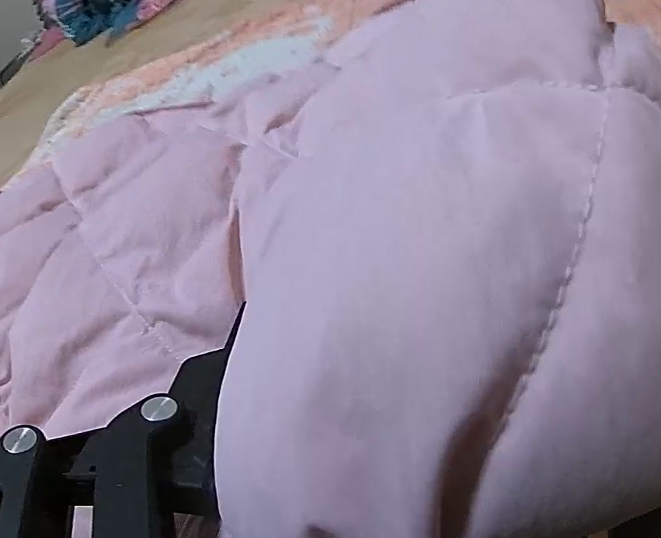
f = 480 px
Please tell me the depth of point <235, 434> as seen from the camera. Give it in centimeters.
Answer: approx. 6.8cm
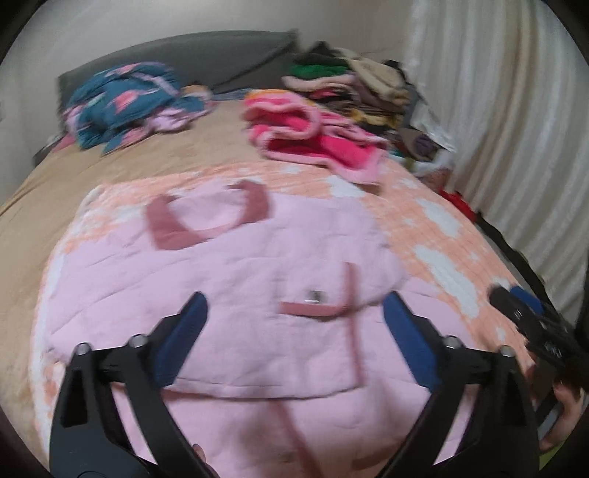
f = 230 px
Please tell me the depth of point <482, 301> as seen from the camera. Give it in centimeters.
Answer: approx. 29.9cm
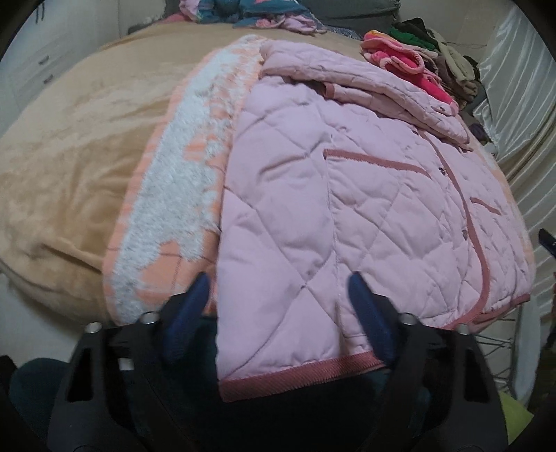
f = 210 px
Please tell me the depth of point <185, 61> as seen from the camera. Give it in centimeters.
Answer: approx. 36.9cm
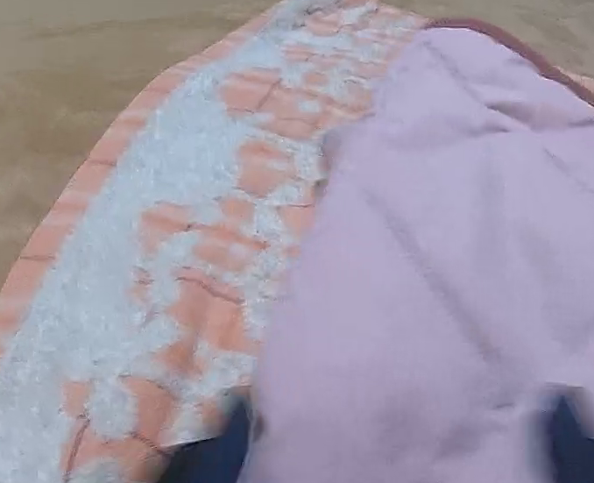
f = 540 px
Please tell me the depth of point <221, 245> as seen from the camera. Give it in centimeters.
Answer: approx. 25.4cm
